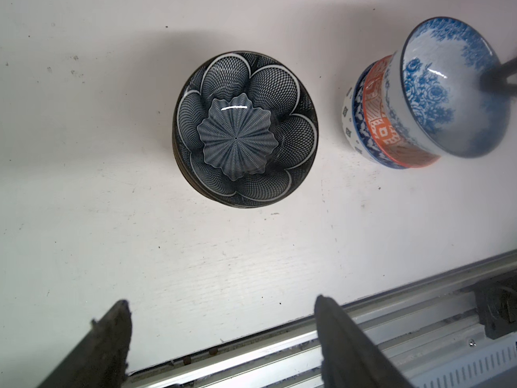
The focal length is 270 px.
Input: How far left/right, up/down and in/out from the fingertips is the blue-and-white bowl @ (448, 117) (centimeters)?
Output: right 21.9, up 0.4 and forward 19.1
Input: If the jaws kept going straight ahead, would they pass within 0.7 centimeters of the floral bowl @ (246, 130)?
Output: no
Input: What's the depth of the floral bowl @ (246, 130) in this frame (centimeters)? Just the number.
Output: 24.9
